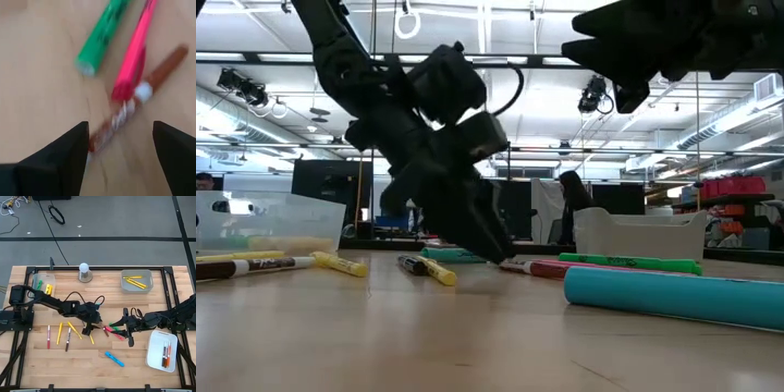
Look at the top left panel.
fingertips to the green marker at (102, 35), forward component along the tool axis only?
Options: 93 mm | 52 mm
52 mm
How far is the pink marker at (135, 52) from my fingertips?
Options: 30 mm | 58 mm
58 mm
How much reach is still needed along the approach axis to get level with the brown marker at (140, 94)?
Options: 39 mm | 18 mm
18 mm
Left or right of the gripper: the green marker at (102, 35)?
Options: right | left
left
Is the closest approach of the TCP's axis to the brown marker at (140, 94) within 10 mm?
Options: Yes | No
No
